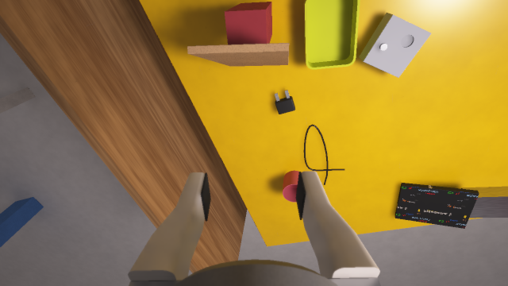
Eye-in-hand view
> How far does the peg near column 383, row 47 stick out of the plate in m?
0.006 metres
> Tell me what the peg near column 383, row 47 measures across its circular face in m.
0.011 metres
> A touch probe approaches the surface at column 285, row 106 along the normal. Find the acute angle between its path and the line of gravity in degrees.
0 degrees
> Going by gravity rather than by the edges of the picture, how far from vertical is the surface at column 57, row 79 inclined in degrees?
0 degrees
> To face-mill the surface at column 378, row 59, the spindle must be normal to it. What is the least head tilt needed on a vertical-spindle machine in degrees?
0 degrees
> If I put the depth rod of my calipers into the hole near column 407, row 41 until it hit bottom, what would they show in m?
0.003 metres
